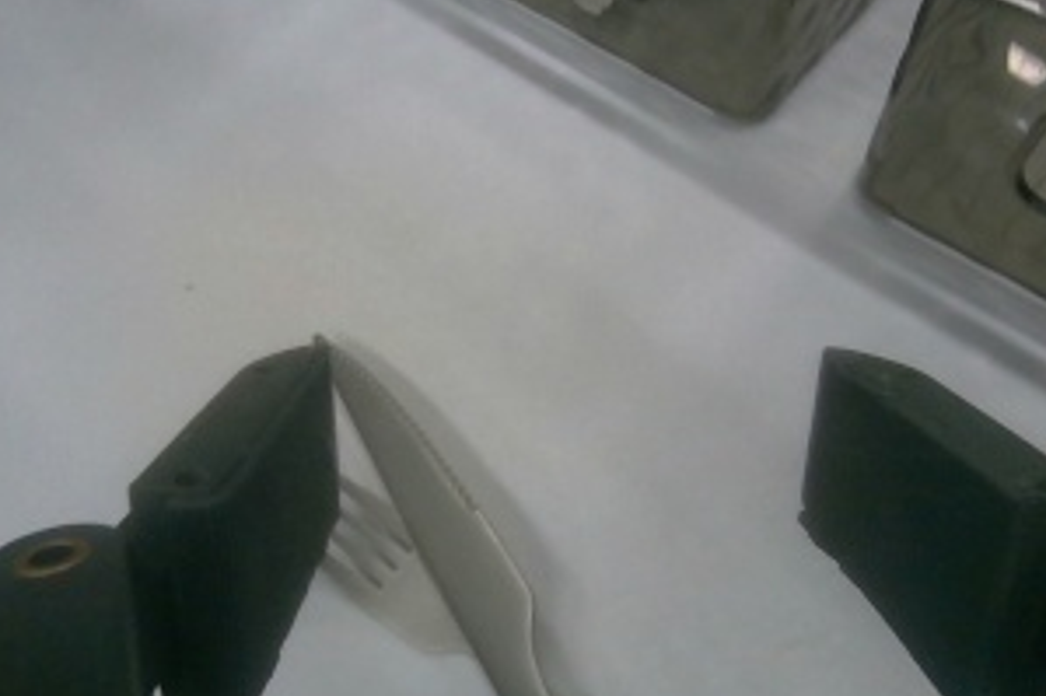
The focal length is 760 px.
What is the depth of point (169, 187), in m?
0.264
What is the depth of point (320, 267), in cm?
23.9
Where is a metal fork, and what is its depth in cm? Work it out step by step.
Pixel: (418, 561)
Edge pixels: (386, 623), (499, 541)
Size in pixels = √((499 − 386)² + (623 − 541)²) = 140 px
Actual size ≈ 3.6 cm
Depth = focal length × actual size ÷ size in pixels = 760 × 3.6 ÷ 140 = 19.5 cm
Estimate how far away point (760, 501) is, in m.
0.188
